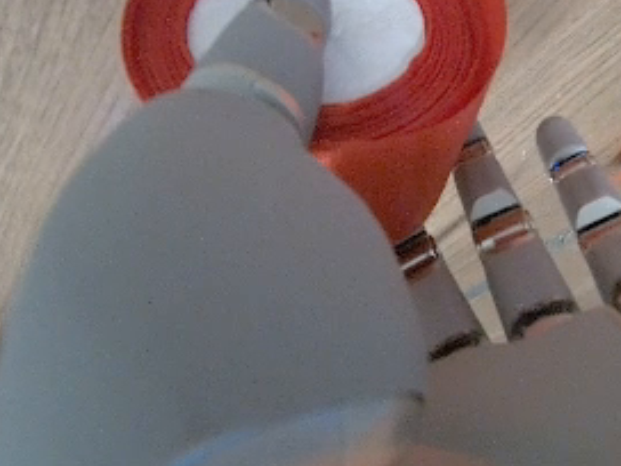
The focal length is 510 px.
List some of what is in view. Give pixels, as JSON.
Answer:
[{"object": "roll", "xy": [380, 30]}]

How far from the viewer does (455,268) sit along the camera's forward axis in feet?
1.23

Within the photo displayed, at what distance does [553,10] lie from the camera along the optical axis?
203 millimetres

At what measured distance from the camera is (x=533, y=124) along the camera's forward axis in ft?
0.84

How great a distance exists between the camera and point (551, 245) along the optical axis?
1.184 ft

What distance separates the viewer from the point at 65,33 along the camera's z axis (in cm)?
20.9

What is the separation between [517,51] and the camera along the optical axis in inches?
8.64
